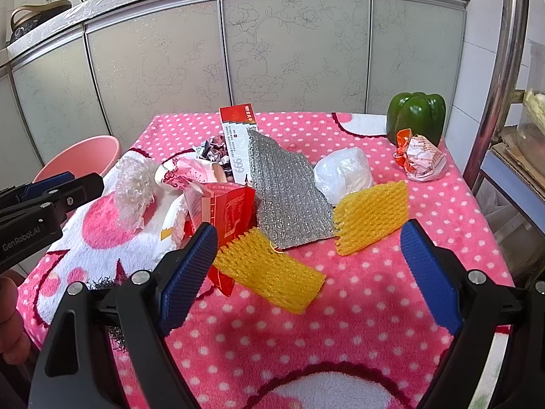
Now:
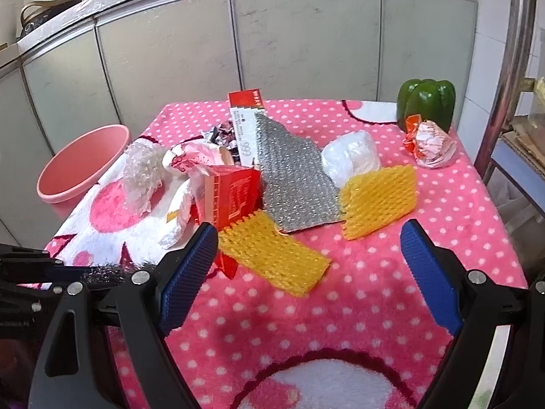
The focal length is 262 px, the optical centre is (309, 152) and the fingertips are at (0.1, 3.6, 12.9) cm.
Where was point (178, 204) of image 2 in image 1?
[172, 221]
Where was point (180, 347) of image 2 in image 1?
[181, 364]
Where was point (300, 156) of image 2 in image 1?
[292, 172]
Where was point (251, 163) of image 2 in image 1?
[244, 180]
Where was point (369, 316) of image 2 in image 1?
[365, 329]
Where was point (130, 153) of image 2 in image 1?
[121, 167]
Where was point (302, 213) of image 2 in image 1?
[296, 230]
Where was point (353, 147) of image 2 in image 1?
[346, 164]
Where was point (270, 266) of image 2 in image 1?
[268, 285]
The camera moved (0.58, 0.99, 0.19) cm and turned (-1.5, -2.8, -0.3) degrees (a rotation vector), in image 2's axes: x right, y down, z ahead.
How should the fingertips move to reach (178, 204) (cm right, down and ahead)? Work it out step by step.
Match in image 1: (172, 221)
Lens distortion: too large to triangulate
Depth ≈ 22.7 cm
Right of the camera ≈ -12.6 cm
Down from the camera ≈ 5.1 cm
From the fingertips = (right, down, depth) − fingertips = (-12.6, 5.1, 22.7) − (0.1, 3.6, 12.9) = (-12.7, 1.5, 9.8) cm
Is that point where the fingertips would close? no
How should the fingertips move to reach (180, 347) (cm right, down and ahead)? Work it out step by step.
Match in image 1: (181, 364)
Lens distortion: too large to triangulate
Depth ≈ 13.1 cm
Right of the camera ≈ -9.2 cm
Down from the camera ≈ 14.0 cm
From the fingertips = (right, down, depth) − fingertips = (-9.2, 14.0, 13.1) − (0.1, 3.6, 12.9) = (-9.3, 10.4, 0.2) cm
Is that point where the fingertips would close? no
